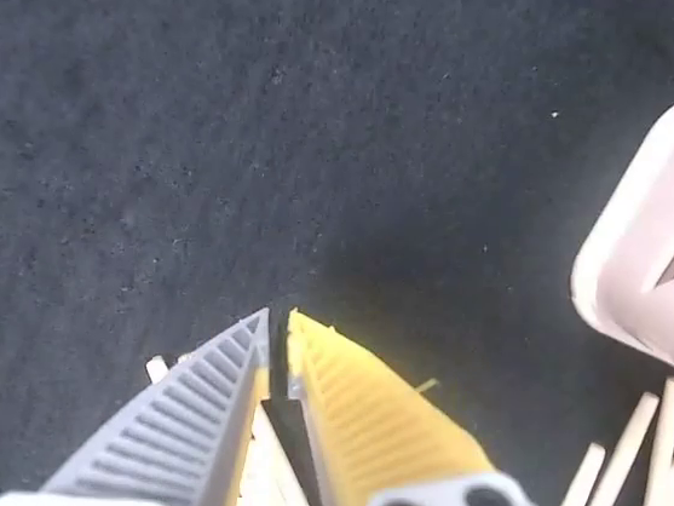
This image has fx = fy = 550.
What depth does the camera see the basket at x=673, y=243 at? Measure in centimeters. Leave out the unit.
12.3
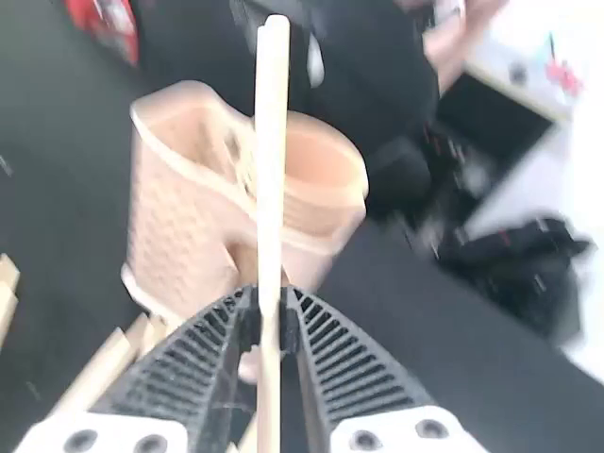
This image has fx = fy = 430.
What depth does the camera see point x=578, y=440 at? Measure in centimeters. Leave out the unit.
39.6
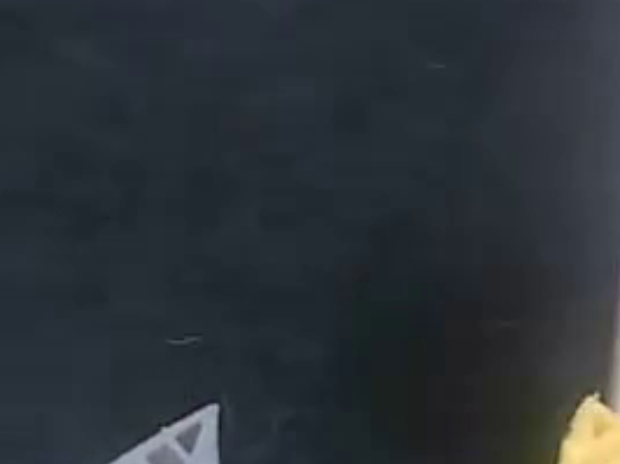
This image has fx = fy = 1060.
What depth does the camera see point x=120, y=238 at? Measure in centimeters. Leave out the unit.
14.6
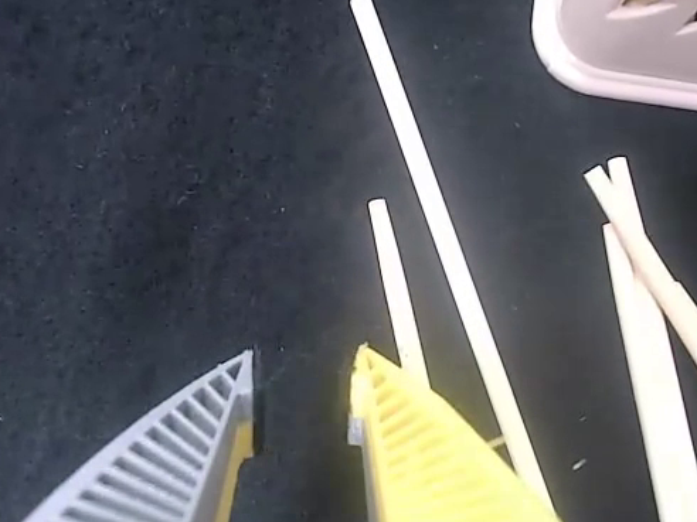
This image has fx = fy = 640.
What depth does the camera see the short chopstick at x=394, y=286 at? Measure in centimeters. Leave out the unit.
16.3
